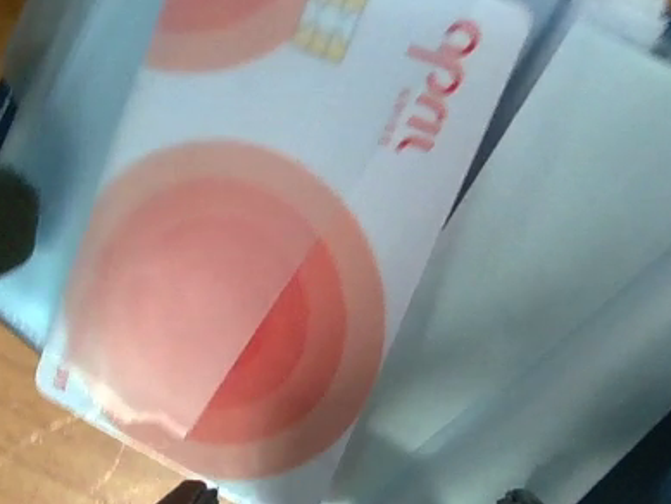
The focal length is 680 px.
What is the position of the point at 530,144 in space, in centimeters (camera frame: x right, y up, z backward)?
(2.8, 1.5, -9.7)

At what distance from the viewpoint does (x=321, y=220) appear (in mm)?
101

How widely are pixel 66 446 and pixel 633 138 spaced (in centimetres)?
11.5

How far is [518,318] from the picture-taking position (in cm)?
9.9

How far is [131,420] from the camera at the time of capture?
11.1cm

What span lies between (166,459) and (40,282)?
0.04 metres

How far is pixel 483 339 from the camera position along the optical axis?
0.10m

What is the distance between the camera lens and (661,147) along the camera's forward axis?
92 millimetres

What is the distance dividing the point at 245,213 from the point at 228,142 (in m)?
0.01

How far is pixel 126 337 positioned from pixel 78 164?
0.03m

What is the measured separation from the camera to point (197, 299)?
0.350 feet

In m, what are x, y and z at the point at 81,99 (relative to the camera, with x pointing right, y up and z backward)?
(-0.042, 0.025, -0.113)

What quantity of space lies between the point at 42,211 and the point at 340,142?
5.4 centimetres

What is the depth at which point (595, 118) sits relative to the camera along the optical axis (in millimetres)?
95

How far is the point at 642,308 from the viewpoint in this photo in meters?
0.09

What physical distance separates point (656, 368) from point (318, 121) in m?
0.06

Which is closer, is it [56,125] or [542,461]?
[542,461]

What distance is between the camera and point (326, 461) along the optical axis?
10.3 cm

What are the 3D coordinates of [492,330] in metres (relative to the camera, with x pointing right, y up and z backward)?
(0.023, -0.012, -0.100)

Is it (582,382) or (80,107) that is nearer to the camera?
(582,382)
